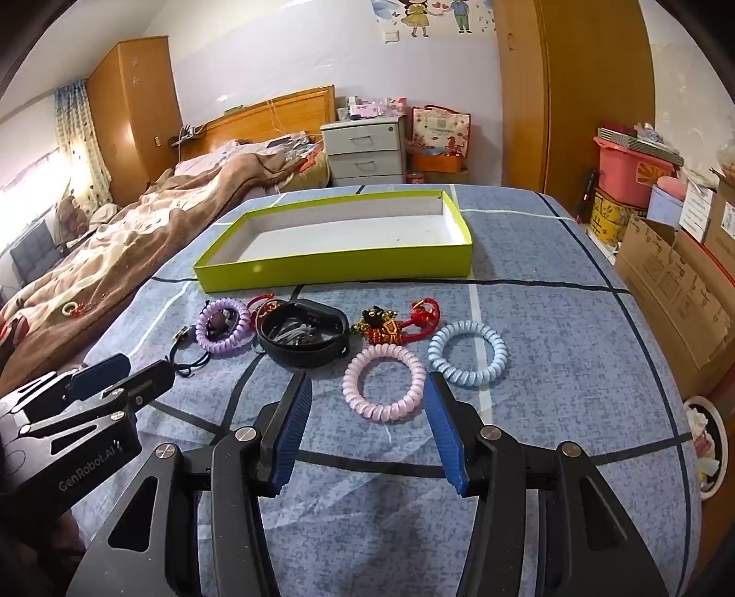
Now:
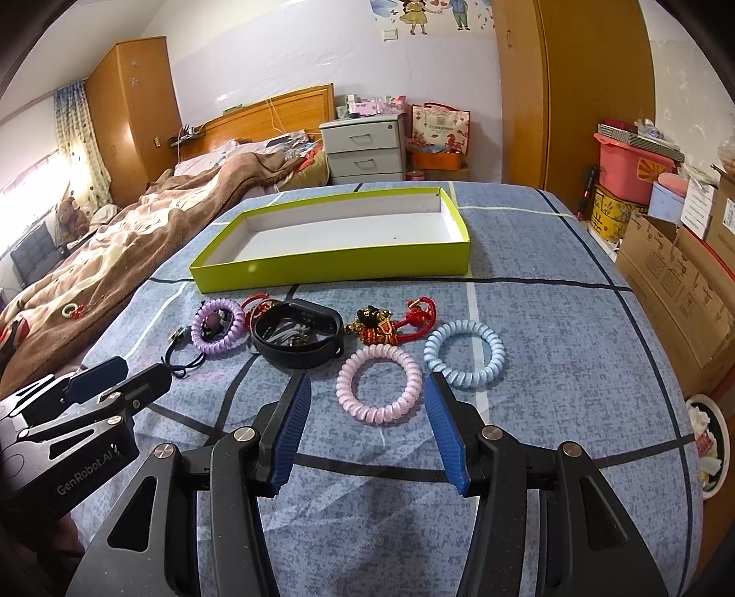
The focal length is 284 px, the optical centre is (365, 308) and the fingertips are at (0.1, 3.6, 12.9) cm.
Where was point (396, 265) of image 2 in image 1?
[400, 267]
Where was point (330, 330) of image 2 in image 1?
[336, 330]
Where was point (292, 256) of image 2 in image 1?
[296, 257]
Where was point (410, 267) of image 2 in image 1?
[413, 269]
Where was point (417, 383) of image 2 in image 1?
[422, 382]
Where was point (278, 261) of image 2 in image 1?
[282, 262]
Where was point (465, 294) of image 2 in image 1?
[467, 295]
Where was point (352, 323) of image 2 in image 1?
[357, 323]
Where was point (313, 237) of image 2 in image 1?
[316, 238]
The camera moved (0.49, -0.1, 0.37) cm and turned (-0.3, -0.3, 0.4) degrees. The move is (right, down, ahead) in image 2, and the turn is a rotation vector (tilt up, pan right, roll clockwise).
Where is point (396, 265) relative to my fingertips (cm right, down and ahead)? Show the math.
In image 1: (400, 267)
Lens distortion: small
With the camera's turn undone = (400, 267) rotated by (0.3, 0.3, -0.4) degrees = (401, 265)
Disparity in x = 401 - 396 = 5 px, too small to triangulate
Estimated depth ~ 23.5 cm
Right of the camera = (x - centre x) * depth / focal length = (396 - 365) * 23.5 / 284 = 2.6 cm
Down from the camera = (y - centre y) * depth / focal length = (265 - 308) * 23.5 / 284 = -3.6 cm
From the fingertips = (right, down, depth) - fingertips = (2.6, -3.6, 23.5) - (0.1, 3.6, 12.9) = (2.5, -7.2, 10.6) cm
Between the fingers? no
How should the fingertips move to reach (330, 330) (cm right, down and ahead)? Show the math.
In image 1: (336, 330)
Lens distortion: small
With the camera's turn undone = (336, 330) rotated by (0.3, 0.3, -0.4) degrees = (338, 329)
Disparity in x = 338 - 330 = 8 px, too small to triangulate
Estimated depth ~ 20.1 cm
Right of the camera = (x - centre x) * depth / focal length = (330 - 365) * 20.1 / 284 = -2.5 cm
Down from the camera = (y - centre y) * depth / focal length = (330 - 308) * 20.1 / 284 = 1.6 cm
From the fingertips = (right, down, depth) - fingertips = (-2.5, 1.6, 20.1) - (0.1, 3.6, 12.9) = (-2.6, -2.0, 7.2) cm
Between the fingers? no
